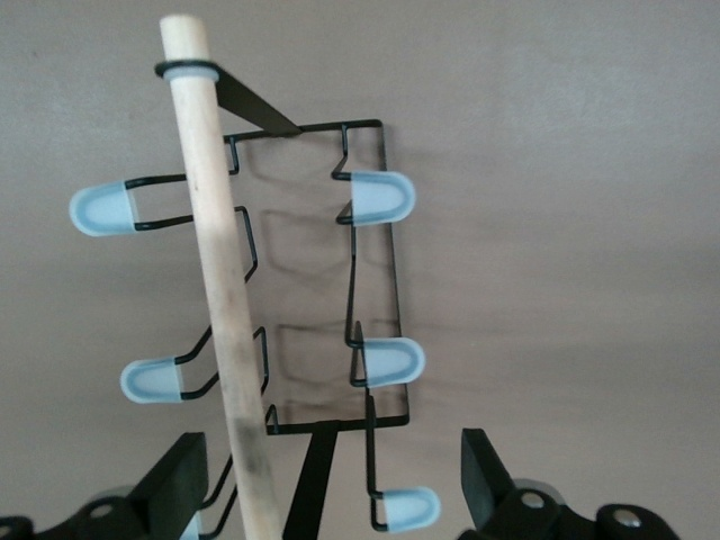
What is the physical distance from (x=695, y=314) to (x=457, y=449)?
0.21m

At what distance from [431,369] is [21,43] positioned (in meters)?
0.37

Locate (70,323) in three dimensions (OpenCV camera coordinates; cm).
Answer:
(-23.2, 3.8, 34.3)

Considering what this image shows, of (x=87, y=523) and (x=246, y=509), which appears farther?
(x=246, y=509)

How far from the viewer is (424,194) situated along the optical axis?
311mm

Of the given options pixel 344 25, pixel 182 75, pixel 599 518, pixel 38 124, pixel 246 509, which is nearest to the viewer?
pixel 599 518

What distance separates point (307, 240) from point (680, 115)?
0.887 feet

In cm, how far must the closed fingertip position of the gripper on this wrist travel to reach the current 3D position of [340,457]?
21.4

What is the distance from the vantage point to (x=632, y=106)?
29.3cm

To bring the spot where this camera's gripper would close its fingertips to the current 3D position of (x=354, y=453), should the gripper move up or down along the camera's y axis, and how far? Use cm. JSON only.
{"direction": "down", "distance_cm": 8.5}

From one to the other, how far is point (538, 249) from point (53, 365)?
1.284 feet

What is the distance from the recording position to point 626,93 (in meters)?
0.29

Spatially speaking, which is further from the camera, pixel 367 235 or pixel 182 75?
pixel 367 235

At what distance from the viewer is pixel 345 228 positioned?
0.32m

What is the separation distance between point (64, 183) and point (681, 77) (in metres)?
0.44

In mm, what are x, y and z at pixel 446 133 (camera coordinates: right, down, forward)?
(57, -98, 302)

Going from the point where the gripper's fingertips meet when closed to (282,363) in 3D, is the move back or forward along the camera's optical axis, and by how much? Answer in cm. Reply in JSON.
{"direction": "forward", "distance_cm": 17.9}

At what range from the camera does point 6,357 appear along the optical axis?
351 millimetres

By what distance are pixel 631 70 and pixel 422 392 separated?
0.887 feet

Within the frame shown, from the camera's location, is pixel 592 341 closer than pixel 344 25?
No

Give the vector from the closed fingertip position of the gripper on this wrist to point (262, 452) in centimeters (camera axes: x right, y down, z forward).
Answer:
(-2.7, 0.4, -0.3)

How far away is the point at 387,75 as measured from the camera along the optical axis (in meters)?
0.29

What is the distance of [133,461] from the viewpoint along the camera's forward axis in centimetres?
36.7

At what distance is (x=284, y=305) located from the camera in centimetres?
33.3

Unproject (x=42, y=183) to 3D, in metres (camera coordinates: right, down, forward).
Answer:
(-0.238, -0.067, 0.320)

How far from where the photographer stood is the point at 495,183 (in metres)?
0.31

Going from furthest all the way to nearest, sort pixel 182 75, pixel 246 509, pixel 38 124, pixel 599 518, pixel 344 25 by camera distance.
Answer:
pixel 38 124 → pixel 344 25 → pixel 246 509 → pixel 182 75 → pixel 599 518
